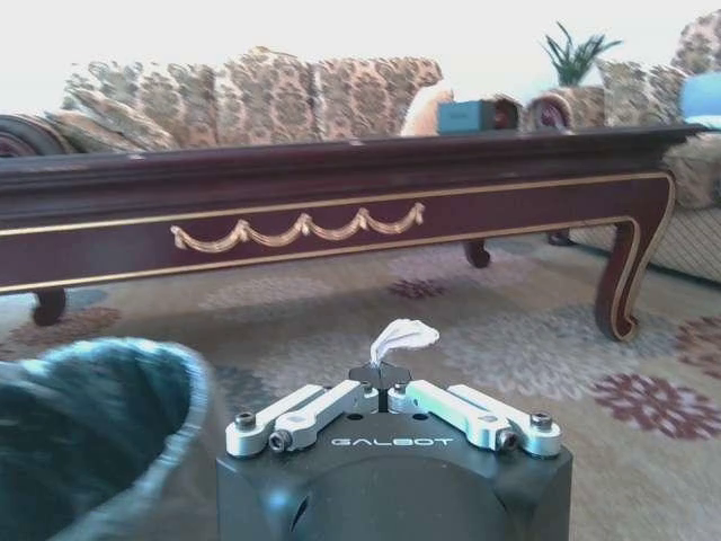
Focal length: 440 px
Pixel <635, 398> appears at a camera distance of 33.5 inches.
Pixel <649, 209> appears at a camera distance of 38.5 inches.
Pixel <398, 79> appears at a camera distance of 96.9 inches.
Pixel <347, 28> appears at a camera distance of 103.4 inches.
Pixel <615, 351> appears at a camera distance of 40.6 inches.
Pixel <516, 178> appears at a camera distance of 34.3 inches.
